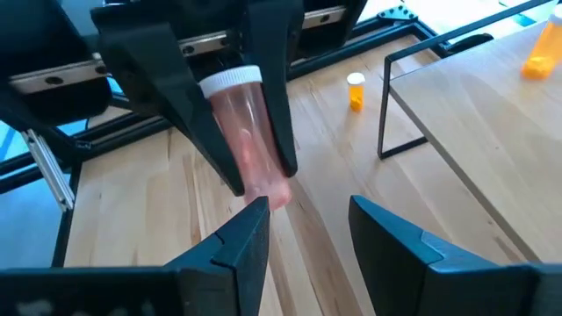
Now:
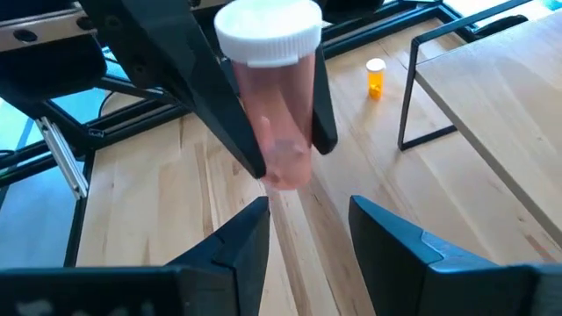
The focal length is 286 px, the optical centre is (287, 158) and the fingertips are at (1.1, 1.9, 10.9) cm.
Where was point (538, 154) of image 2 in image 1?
[496, 161]
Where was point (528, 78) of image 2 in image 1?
[488, 94]
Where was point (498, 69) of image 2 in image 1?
[463, 85]
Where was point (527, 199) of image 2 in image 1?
[487, 203]
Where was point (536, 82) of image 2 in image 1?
[495, 98]
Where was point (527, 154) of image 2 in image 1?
[487, 162]
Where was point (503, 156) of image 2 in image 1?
[466, 165]
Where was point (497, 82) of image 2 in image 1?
[462, 98]
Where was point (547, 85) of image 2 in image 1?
[504, 100]
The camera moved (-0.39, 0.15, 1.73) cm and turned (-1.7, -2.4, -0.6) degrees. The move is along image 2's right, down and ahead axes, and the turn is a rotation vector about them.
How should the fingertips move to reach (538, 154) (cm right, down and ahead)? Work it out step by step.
Same point in image 1: (496, 161)
Lens distortion: small
Corrected for the turn = (496, 161) rotated by (1.7, 2.4, 0.6) degrees = (515, 155)
Disparity in x = 515 - 538 = -23 px
Pixels from centre = 515 - 287 = 228 px
Depth = (focal length × move right - pixels from centre × move ahead) / disparity = (286 × (-0.39) - 228 × 1.73) / (-23) = (-111.54 - 394.44) / (-23) = -505.98 / (-23) = 22.0 cm
Right of the camera ≈ 19.6 cm
Down from the camera ≈ -0.4 cm
Offset = (right, down, depth) - fingertips = (19.6, -0.4, 22.0) - (1.1, 1.9, 10.9) = (18.5, -2.3, 11.1) cm
Between the fingers? no
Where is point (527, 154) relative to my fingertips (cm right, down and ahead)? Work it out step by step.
Same point in image 1: (487, 162)
Lens distortion: small
Corrected for the turn = (487, 162) rotated by (1.7, 2.4, 0.6) degrees = (505, 156)
Disparity in x = 505 - 527 = -22 px
Pixels from centre = 505 - 287 = 218 px
Depth = (focal length × move right - pixels from centre × move ahead) / disparity = (286 × (-0.39) - 218 × 1.73) / (-22) = (-111.54 - 377.14) / (-22) = -488.68 / (-22) = 22.2 cm
Right of the camera ≈ 18.9 cm
Down from the camera ≈ -0.4 cm
Offset = (right, down, depth) - fingertips = (18.9, -0.4, 22.2) - (1.1, 1.9, 10.9) = (17.8, -2.3, 11.3) cm
Between the fingers? no
